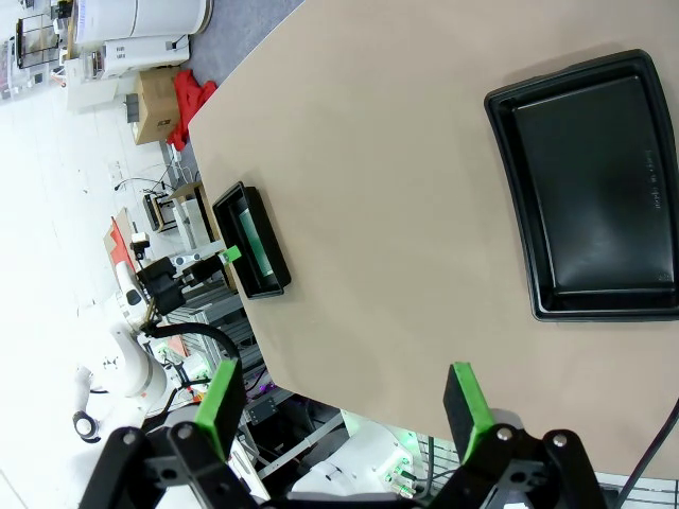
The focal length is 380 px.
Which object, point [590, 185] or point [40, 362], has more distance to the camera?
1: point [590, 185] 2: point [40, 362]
2
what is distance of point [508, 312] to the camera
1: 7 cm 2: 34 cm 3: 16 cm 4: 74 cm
2
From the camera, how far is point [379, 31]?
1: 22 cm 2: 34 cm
2
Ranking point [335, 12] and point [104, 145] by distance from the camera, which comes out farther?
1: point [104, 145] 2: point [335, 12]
1
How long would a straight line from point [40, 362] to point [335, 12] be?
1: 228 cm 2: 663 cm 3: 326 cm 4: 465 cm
3
